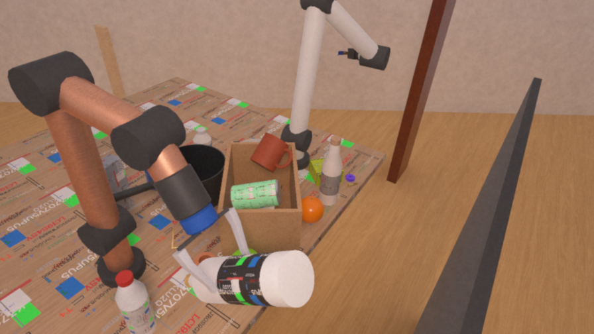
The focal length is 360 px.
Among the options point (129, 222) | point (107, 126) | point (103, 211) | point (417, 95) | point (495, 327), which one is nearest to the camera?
point (107, 126)

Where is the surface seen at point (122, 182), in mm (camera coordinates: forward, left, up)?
(1006, 492, -44)

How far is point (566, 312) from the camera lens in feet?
6.04

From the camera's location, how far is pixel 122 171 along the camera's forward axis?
99.8 cm

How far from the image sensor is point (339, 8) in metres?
1.05

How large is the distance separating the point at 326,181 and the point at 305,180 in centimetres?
15.7

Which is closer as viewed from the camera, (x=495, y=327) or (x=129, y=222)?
(x=129, y=222)

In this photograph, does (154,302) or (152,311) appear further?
(154,302)

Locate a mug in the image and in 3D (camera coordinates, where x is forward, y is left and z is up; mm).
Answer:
(271,153), at (997, 71, 38)

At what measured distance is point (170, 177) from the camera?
58.8 cm

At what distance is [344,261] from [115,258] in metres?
1.43

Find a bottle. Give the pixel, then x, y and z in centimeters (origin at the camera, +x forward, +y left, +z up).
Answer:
(331, 173), at (104.4, -10.0, -1.8)

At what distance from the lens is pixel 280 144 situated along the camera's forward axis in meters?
1.00

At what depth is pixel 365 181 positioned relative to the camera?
1.24 m

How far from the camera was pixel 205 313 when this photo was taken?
2.672 ft

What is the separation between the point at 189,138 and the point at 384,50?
30.79 inches

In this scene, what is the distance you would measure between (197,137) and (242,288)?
72.1cm

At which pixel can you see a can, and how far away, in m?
(256, 195), 0.879 m

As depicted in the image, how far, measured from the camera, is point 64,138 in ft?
2.03

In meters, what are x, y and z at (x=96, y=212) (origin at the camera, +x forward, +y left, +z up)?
(0.731, 0.410, -0.093)
